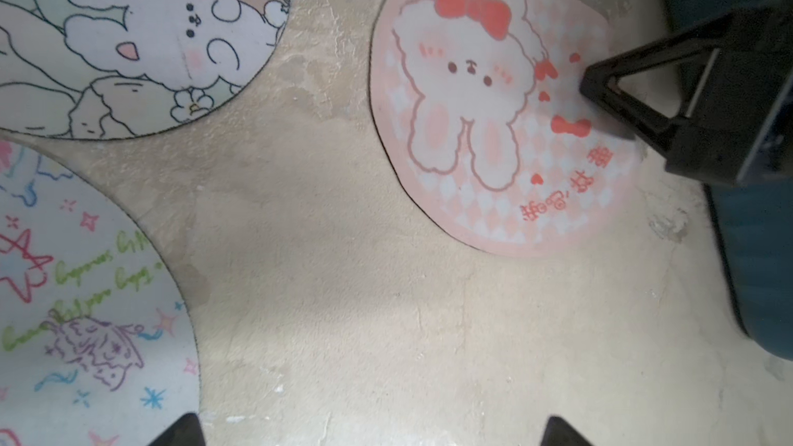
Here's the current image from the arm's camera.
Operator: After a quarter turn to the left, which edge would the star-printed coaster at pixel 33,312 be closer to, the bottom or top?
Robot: Bottom
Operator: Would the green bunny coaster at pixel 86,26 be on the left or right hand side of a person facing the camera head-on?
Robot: Right
